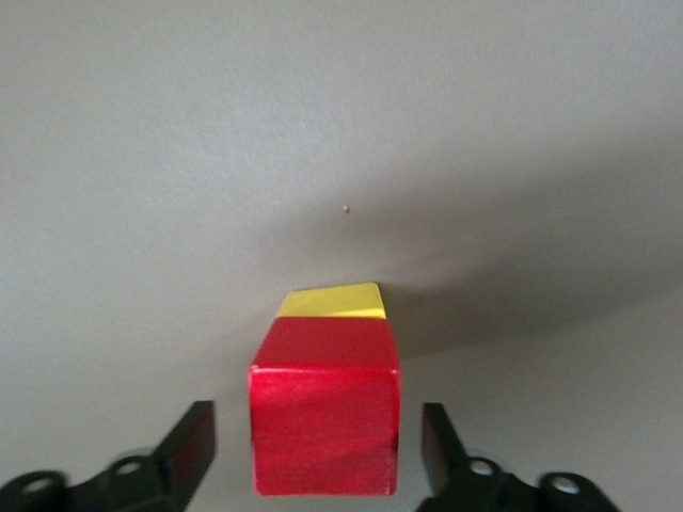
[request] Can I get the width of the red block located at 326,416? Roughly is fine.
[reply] 48 millimeters
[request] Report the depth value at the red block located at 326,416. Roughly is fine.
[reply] 134 millimeters
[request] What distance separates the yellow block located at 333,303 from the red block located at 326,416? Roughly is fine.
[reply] 73 millimeters
